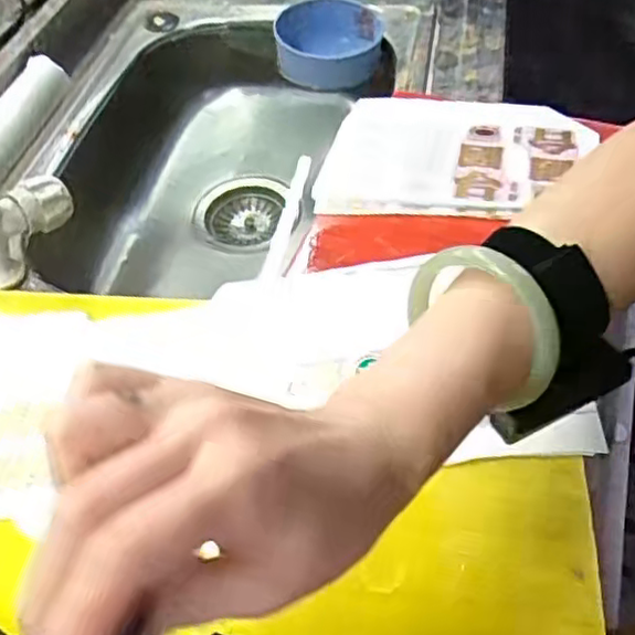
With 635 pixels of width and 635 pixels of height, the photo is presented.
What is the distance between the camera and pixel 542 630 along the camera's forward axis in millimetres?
356

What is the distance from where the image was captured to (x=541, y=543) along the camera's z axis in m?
0.380

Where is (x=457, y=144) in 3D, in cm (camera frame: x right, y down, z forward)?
(11.7, -14.4, 59.6)

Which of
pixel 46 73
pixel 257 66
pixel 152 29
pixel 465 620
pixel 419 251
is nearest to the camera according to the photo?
pixel 465 620

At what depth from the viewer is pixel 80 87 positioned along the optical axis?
27.95 inches

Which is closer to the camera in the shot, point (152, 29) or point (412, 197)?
point (412, 197)

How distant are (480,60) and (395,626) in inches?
21.02

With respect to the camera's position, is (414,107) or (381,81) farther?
(381,81)

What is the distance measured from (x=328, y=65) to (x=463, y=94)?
145 mm

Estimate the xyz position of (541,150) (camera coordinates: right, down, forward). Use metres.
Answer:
(0.183, -0.136, 0.582)

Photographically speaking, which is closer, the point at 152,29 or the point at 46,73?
the point at 46,73

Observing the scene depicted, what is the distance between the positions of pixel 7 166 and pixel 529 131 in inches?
17.32

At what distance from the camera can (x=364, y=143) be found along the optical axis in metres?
0.604

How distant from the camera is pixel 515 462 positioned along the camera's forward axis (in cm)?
40.7

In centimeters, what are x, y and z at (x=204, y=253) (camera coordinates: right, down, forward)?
(-10.6, -6.1, 69.0)

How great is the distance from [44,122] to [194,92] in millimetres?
168

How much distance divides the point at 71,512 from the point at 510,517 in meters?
0.253

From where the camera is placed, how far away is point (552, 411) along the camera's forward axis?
361 mm

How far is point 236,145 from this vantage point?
76.8 cm

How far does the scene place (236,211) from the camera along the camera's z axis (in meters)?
0.722

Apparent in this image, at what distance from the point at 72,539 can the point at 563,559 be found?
26.2cm

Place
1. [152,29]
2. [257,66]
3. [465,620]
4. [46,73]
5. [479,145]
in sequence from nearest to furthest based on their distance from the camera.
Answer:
1. [465,620]
2. [479,145]
3. [46,73]
4. [152,29]
5. [257,66]

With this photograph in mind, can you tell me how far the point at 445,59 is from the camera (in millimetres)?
710
